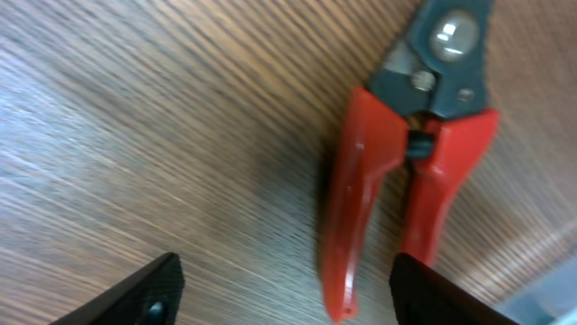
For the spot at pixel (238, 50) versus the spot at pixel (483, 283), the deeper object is the spot at pixel (483, 283).
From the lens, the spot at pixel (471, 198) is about 12.6cm away.
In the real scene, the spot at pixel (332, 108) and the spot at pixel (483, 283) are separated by 13.0cm, point to point.
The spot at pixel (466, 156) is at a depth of 9.6cm.
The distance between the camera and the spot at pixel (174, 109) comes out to 9.1cm.
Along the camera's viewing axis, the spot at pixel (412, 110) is 9.1cm out.
